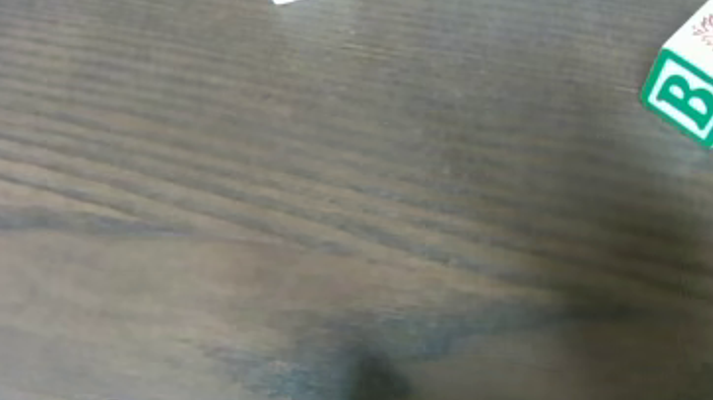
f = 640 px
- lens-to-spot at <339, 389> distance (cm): 18
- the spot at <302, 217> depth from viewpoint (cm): 21
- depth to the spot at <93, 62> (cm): 25
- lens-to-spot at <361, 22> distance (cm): 24
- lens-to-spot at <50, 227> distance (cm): 22
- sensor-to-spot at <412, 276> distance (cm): 20
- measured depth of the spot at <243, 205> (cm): 21
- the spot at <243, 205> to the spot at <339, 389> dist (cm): 7
